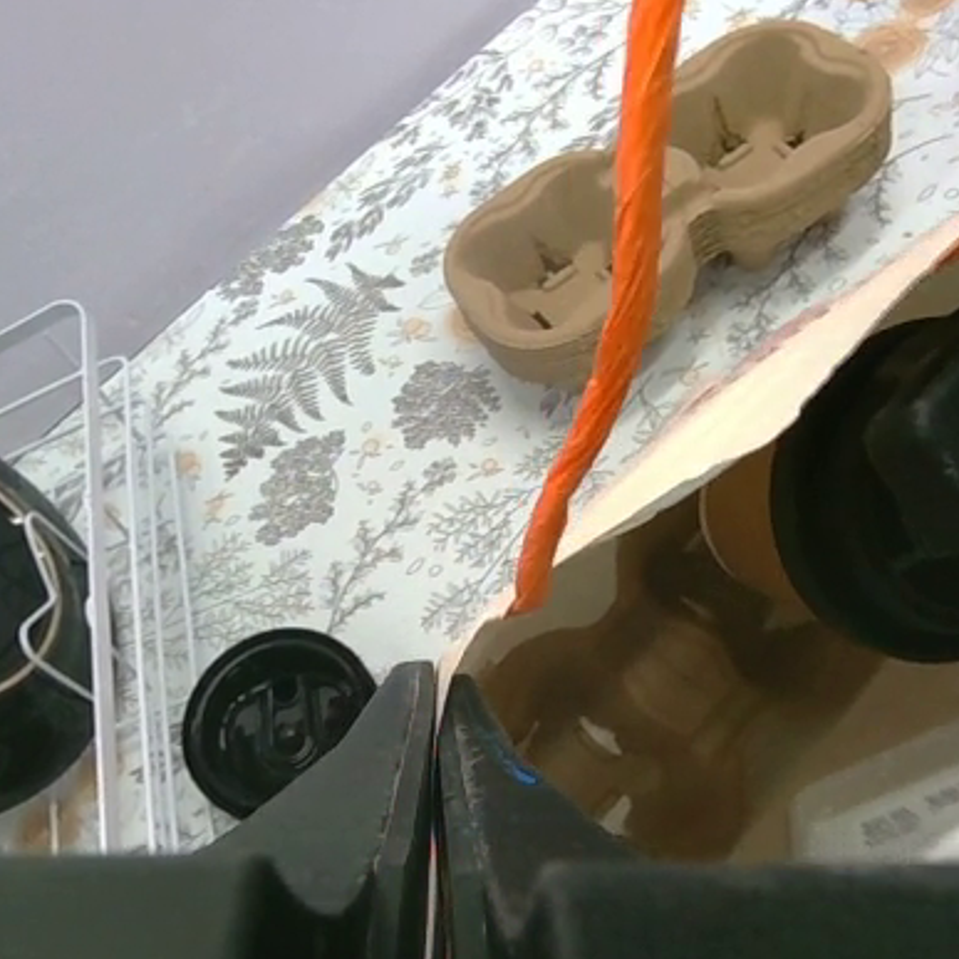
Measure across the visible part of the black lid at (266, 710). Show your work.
Physical span ≈ 8.7 cm
Opposite edges: (190, 772), (344, 647)
Apparent span = √((344 - 190)² + (772 - 647)²) = 198 px
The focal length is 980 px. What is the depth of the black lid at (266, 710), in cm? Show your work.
Distance from the camera = focal length × physical span / apparent span = 980 × 8.7 / 198 = 43.1 cm
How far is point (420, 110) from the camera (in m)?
0.64
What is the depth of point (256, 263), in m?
0.63
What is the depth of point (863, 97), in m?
0.43
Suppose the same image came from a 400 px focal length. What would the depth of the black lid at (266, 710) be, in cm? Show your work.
Distance from the camera = focal length × physical span / apparent span = 400 × 8.7 / 198 = 17.6 cm
